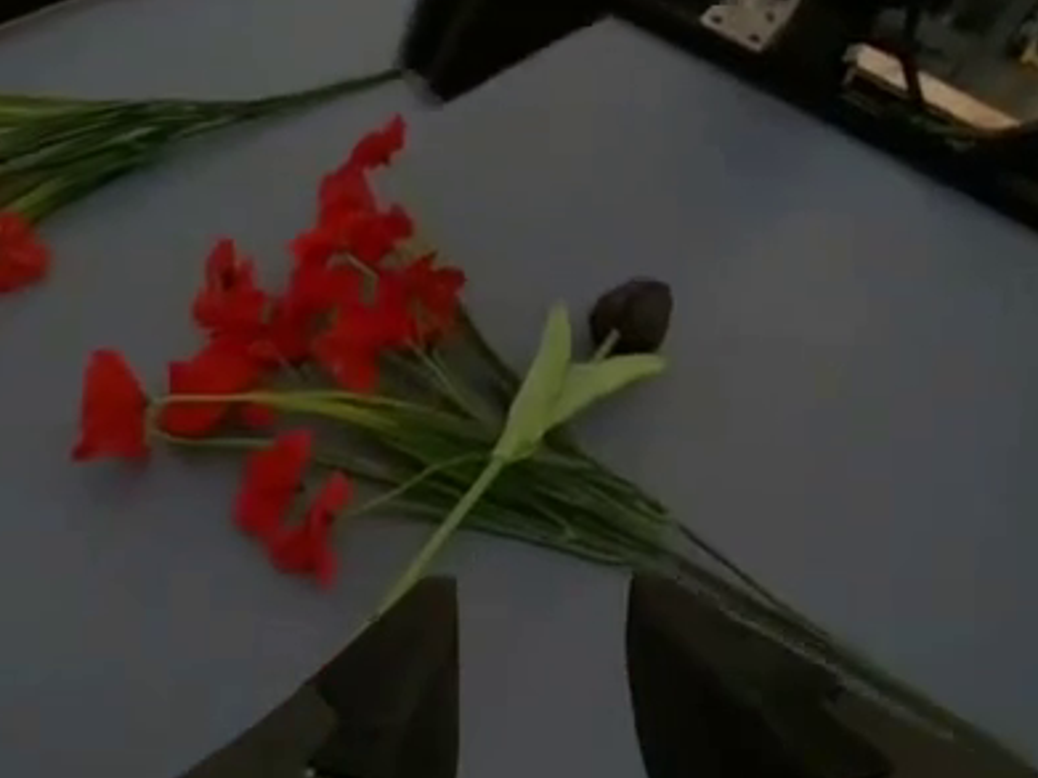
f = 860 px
Tell me the distance from the camera to the leaf near (603, 378). Give it in centimeters. Format: JSON Answer: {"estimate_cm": 35.0}
To grasp the dark tulip bud near (633, 311), what opening width is needed? Give it in centimeters. Format: JSON Answer: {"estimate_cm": 3.6}
Say how far the leaf near (603, 378) is from the dark tulip bud near (633, 311). Give it in centimeters. Format: JSON Answer: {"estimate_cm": 4.5}
